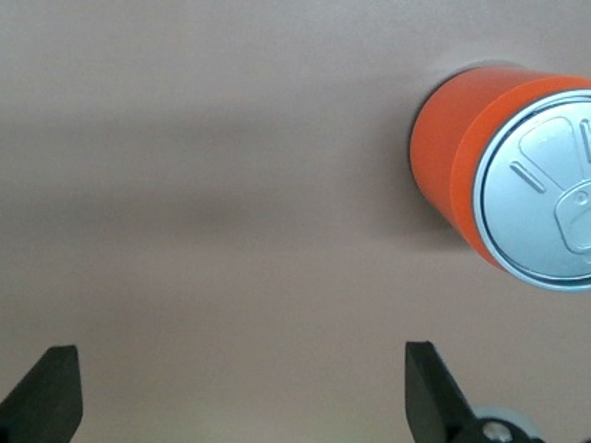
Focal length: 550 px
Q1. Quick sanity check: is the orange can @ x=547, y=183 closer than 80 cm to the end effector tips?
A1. Yes

